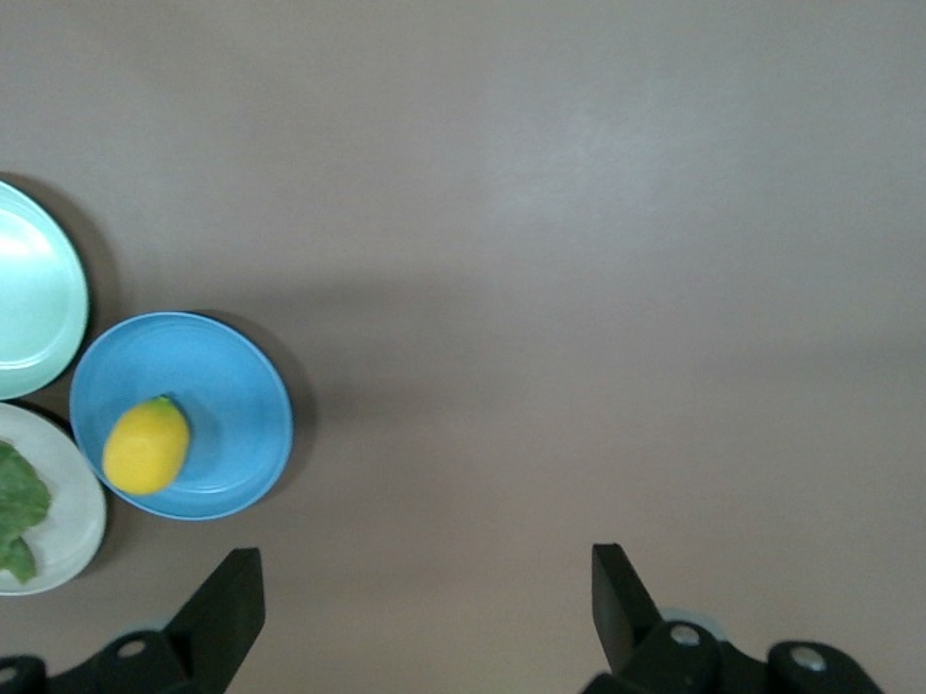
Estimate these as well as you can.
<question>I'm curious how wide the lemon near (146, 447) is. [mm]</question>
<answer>60 mm</answer>
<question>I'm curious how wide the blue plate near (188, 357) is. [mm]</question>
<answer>194 mm</answer>
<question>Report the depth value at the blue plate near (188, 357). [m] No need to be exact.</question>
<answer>0.49 m</answer>
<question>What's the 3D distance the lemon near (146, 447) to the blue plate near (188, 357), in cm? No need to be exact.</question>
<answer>8 cm</answer>
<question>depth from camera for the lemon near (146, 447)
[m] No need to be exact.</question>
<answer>0.45 m</answer>
